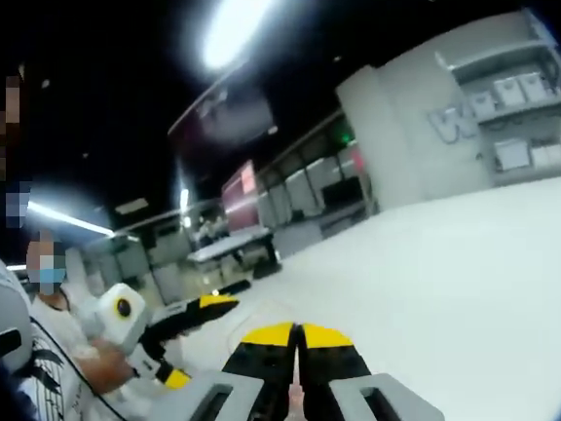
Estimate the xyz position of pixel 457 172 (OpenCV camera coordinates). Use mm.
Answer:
(2093, -522, 1761)

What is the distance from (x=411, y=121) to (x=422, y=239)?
8.120 ft

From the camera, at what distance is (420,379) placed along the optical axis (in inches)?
3.73

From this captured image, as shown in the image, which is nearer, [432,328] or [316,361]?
[316,361]

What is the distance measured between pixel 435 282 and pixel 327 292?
0.198 m

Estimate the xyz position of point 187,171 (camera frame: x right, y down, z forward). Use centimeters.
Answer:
(-42.6, -18.6, 86.6)

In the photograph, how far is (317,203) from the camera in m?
4.114

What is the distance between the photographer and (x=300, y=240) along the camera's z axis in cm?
251.2

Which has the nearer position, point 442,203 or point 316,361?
point 316,361

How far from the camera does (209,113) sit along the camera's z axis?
73.4 centimetres

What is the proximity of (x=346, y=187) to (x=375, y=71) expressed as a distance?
1.896 m

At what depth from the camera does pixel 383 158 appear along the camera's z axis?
7.878ft

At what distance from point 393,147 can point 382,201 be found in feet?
2.448

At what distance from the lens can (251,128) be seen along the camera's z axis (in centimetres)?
66.0

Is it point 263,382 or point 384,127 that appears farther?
point 384,127

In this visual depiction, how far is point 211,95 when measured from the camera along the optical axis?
70.8cm

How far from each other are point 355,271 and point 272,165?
4.416m

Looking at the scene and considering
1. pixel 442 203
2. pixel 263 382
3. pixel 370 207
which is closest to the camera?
pixel 263 382

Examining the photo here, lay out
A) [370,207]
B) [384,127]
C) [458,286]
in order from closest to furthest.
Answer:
1. [458,286]
2. [384,127]
3. [370,207]

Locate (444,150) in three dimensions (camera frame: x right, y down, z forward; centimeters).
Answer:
(196.4, -78.6, 183.8)

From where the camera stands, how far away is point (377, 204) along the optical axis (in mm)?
2611

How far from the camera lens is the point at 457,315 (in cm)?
14.2

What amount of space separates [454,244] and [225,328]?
49.0 centimetres
